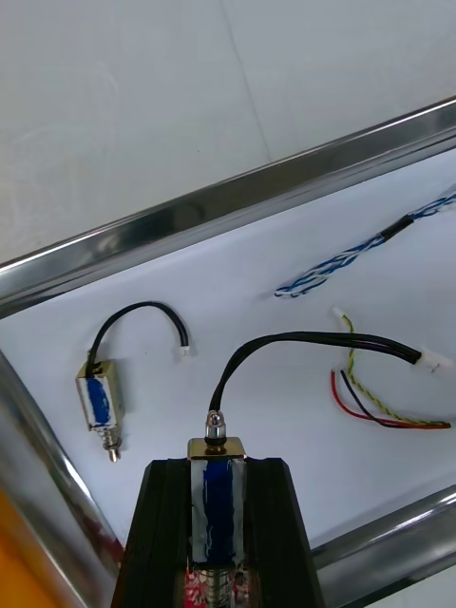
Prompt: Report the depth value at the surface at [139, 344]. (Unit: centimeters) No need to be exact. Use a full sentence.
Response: In camera coordinates, the surface at [139, 344] has a depth of 18 centimeters.

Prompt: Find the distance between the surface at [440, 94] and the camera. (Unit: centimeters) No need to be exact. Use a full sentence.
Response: From the lens, the surface at [440, 94] is about 18 centimeters away.

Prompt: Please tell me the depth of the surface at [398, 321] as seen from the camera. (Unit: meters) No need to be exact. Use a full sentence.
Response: Looking through the camera, the surface at [398, 321] is about 0.20 meters away.

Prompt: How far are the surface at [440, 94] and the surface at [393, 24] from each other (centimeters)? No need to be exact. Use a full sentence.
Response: A string stretched from the surface at [440, 94] to the surface at [393, 24] would measure 4 centimeters.

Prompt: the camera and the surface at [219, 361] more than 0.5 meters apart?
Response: no

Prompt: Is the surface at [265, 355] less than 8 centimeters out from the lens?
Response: no

